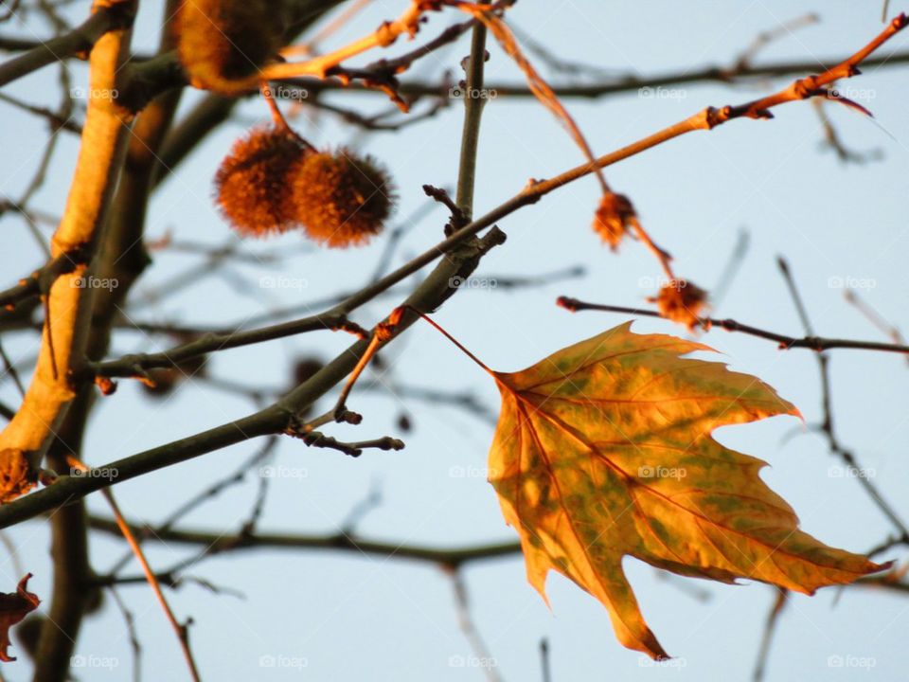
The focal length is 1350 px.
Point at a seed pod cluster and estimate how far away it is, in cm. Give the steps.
Location: (302, 188)
Edges: (217, 173), (393, 207)
Apparent size = √((393 − 217)² + (207 − 173)²) = 179 px
Physical size ≈ 5.2 cm
Depth = focal length × physical size ÷ apparent size = 1350 × 5.2 ÷ 179 = 39.2 cm
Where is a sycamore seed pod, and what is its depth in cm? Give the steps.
Location: (259, 181)
Edges: (243, 233), (276, 127)
Apparent size = √((276 − 243)² + (233 − 127)²) = 111 px
Physical size ≈ 3.2 cm
Depth = focal length × physical size ÷ apparent size = 1350 × 3.2 ÷ 111 = 38.9 cm
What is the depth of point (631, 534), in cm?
30.6
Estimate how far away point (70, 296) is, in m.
0.33
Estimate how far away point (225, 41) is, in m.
0.29
